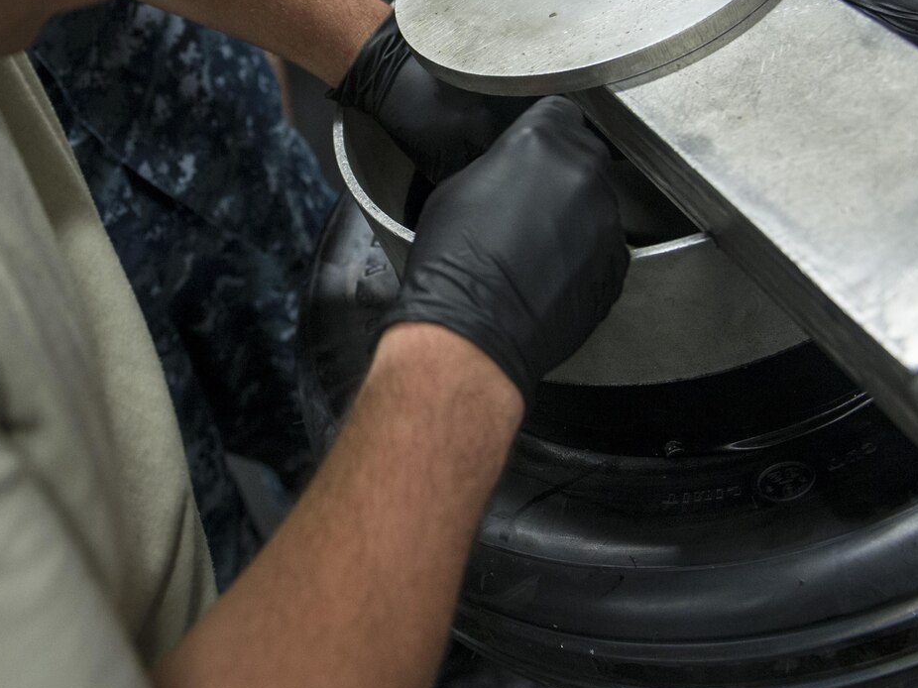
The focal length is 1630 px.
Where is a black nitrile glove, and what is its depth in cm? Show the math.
Pixel: (522, 247)
Edges: (479, 346), (574, 108)
Size in pixels = sqrt((574 - 479)^2 + (346 - 108)^2) = 256 px
Physical size ≈ 10.9 cm
Depth = focal length * physical size / size in pixels = 1630 * 10.9 / 256 = 69.4 cm
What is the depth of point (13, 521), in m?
0.520
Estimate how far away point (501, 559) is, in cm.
73.8
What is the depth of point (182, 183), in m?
1.039
